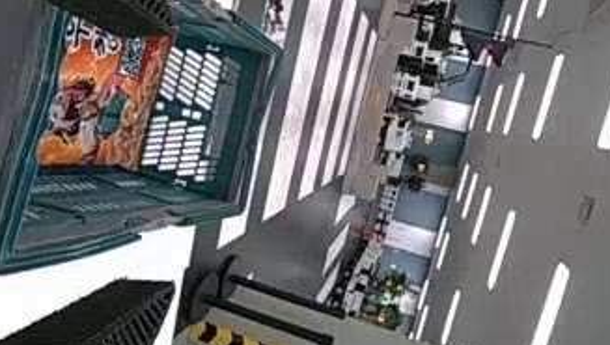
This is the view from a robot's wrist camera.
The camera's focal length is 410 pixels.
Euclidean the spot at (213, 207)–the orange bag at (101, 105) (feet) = 0.5
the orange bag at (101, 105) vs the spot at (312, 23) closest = orange bag at (101, 105)
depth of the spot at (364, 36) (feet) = 16.9
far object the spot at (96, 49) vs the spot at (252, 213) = spot at (252, 213)
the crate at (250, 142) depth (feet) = 1.6
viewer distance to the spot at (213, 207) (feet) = 1.4
